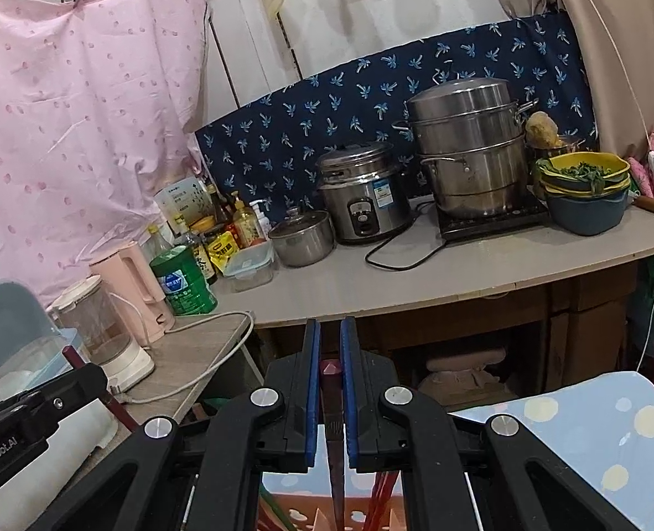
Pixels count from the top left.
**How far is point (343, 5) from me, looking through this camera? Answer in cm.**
Roughly 97.0 centimetres from the viewpoint.

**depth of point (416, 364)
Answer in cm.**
Roughly 112.4 centimetres.

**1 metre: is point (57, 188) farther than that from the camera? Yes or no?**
no

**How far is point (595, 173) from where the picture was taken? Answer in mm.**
The camera is 505 millimetres from point (595, 173).

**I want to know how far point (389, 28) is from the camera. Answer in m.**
0.980 metres.

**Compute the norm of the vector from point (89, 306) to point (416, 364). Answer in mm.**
Close to 998 millimetres.

